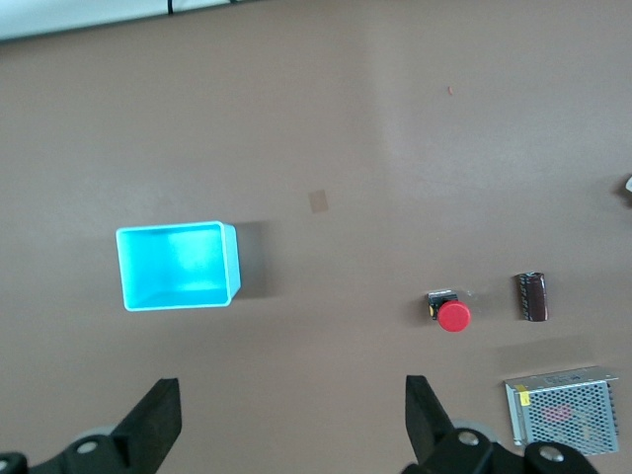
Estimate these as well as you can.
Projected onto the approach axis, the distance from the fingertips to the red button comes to 286 millimeters.
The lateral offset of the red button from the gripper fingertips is 172 millimeters to the right.
